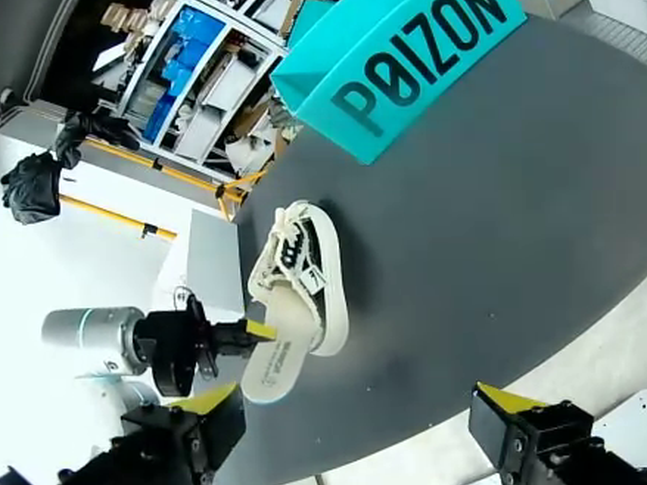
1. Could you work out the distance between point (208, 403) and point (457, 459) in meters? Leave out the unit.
1.12
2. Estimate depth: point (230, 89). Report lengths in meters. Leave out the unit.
2.01
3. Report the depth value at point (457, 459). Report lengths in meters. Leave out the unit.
0.81
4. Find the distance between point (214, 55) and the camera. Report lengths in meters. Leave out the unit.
1.98
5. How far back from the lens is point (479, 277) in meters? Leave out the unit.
0.29
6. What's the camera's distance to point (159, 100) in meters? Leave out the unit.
1.99
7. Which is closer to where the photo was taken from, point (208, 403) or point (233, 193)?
point (208, 403)
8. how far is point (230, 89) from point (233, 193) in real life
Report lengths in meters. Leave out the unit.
0.82
